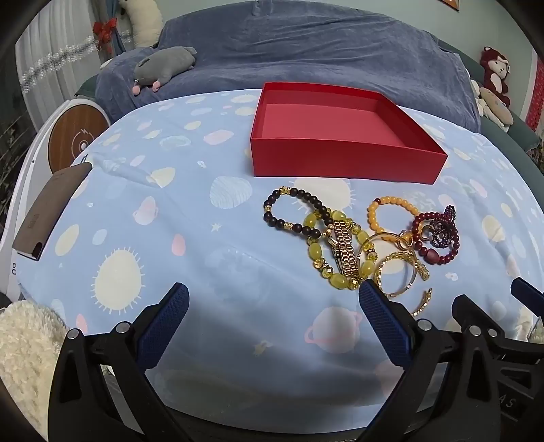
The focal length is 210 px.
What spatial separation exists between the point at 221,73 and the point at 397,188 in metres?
0.983

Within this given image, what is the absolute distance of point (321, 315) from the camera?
13.4 centimetres

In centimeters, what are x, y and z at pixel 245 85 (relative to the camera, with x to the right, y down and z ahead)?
(-11.9, -59.5, 78.0)

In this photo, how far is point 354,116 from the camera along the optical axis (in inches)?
13.46

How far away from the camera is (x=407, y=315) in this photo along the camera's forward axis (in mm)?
68

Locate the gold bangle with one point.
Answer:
[400, 272]

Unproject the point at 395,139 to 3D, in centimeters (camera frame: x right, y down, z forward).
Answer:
(20.9, -13.7, 29.1)

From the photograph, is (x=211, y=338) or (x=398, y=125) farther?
(x=398, y=125)

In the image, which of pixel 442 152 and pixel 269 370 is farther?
pixel 442 152

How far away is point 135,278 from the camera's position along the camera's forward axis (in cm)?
15.1

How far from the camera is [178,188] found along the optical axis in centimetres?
22.2

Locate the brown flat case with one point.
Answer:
[51,211]

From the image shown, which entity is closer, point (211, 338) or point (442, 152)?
point (211, 338)

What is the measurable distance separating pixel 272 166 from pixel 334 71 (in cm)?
93.4

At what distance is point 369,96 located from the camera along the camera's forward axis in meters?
0.341

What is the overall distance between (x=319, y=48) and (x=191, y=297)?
134.3cm

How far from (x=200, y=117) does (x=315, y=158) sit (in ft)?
0.909

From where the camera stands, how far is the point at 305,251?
6.64 inches

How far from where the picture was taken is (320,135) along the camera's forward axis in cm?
28.9
